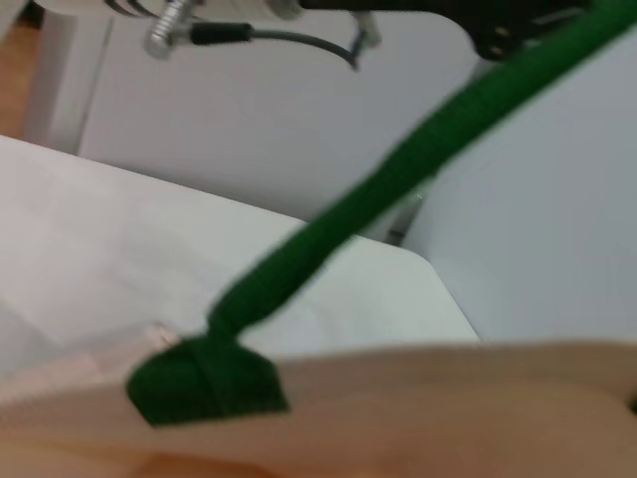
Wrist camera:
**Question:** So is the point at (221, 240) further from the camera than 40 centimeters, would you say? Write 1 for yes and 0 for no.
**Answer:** 1

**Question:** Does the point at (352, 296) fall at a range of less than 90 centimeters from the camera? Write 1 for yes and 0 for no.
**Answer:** 1

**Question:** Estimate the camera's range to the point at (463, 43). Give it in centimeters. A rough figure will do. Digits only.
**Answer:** 67

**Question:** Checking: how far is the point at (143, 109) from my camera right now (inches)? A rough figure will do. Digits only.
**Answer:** 24

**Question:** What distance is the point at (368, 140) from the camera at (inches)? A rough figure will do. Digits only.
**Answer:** 28

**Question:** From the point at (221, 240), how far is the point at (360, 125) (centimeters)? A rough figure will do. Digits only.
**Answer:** 22

